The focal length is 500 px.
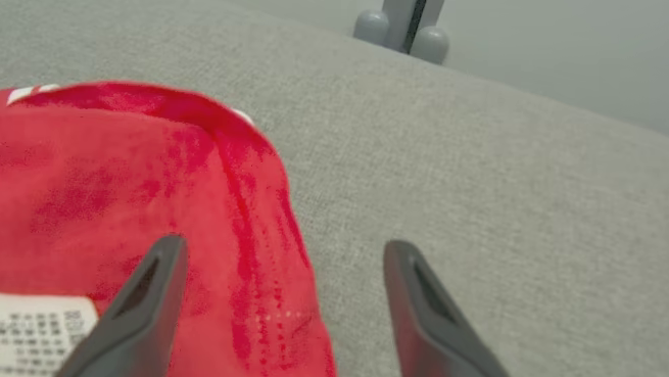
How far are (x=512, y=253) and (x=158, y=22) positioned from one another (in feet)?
0.76

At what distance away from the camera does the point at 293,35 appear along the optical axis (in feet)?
1.03

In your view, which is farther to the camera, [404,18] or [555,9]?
[404,18]

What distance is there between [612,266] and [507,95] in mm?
128

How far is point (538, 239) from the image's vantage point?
0.700ft

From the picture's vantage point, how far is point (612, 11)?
50.4 centimetres

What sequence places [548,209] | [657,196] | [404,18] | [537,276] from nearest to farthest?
[537,276] → [548,209] → [657,196] → [404,18]

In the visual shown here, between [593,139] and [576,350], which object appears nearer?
[576,350]

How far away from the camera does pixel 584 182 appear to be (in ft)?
0.82

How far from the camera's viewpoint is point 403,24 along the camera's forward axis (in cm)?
58.8

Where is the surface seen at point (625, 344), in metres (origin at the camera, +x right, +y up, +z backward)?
(0.104, -0.056, -0.184)

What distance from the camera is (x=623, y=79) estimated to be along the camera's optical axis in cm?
54.0

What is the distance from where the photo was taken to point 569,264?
0.680 ft

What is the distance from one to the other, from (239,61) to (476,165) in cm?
13.6

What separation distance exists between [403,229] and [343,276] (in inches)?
1.41

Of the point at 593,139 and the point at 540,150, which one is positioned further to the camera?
the point at 593,139

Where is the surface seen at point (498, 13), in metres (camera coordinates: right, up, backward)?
(0.167, 0.179, -0.543)

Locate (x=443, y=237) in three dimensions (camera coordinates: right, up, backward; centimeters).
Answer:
(4.3, -2.0, -20.4)

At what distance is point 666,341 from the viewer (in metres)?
0.19

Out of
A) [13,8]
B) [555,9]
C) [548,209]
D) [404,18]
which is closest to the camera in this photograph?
[548,209]

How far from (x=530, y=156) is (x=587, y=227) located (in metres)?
0.05

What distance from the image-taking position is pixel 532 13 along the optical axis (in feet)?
1.74

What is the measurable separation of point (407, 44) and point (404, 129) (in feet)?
1.26
